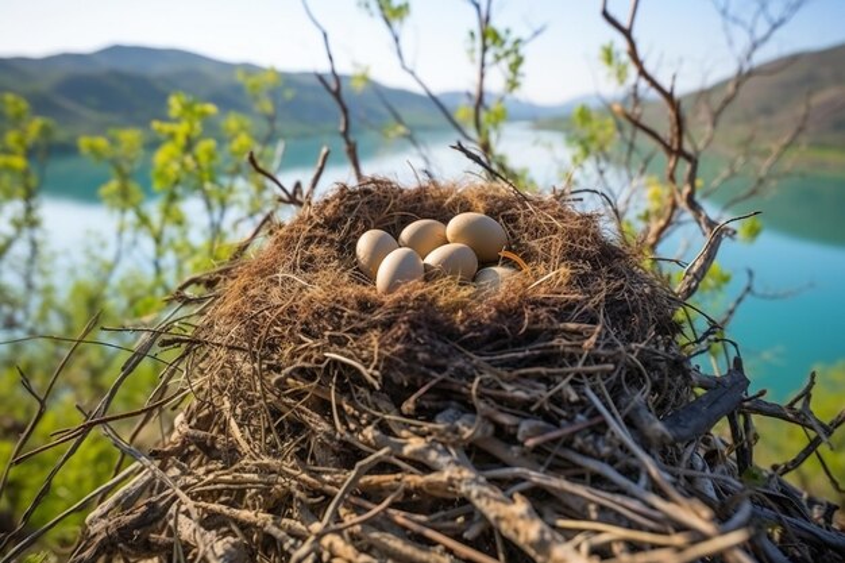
Q: Confirm or deny: the egg @ (478, 234) is wider than 1.6 cm. (yes/no)
A: Yes.
